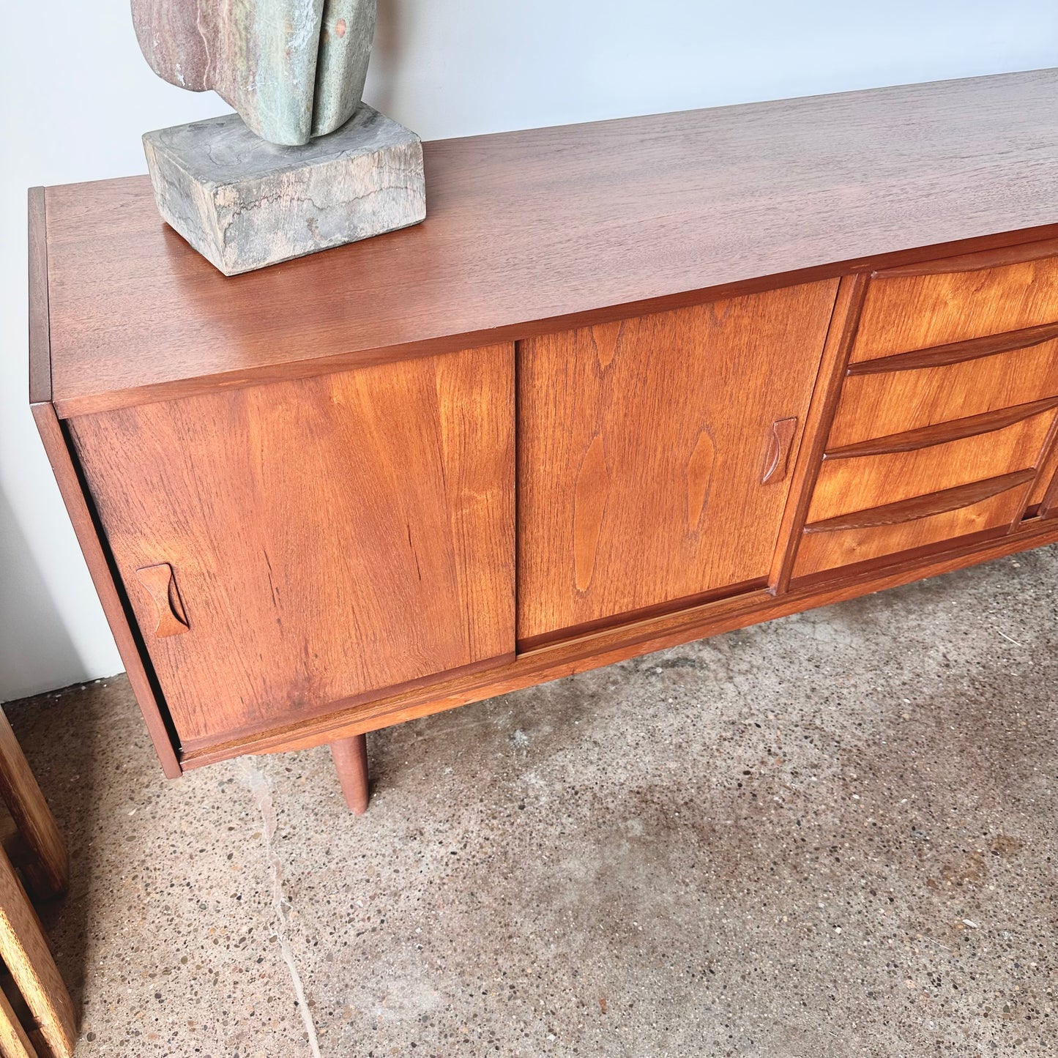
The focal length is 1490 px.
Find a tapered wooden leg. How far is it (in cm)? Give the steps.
Location: (352, 770)
Edges: (348, 739), (358, 815)
Size in pixels = sqrt((358 - 348)**2 + (815 - 739)**2) = 77 px
Physical size ~ 10.8 cm
Distance from the camera = focal length * physical size / size in pixels = 1490 * 10.8 / 77 = 209.0 cm
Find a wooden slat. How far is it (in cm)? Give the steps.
Location: (818, 422)
Edges: (777, 594), (856, 276)
Size in pixels = sqrt((856 - 777)**2 + (594 - 276)**2) = 328 px
Physical size ~ 42.8 cm
Distance from the camera = focal length * physical size / size in pixels = 1490 * 42.8 / 328 = 194.4 cm
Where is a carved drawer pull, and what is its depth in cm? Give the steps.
Location: (164, 599)
Edges: (152, 566), (177, 635)
Size in pixels = sqrt((177 - 152)**2 + (635 - 566)**2) = 73 px
Physical size ~ 8.4 cm
Distance from the camera = focal length * physical size / size in pixels = 1490 * 8.4 / 73 = 171.5 cm
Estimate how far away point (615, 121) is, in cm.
216.2
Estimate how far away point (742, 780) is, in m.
2.23
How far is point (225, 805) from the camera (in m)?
2.20
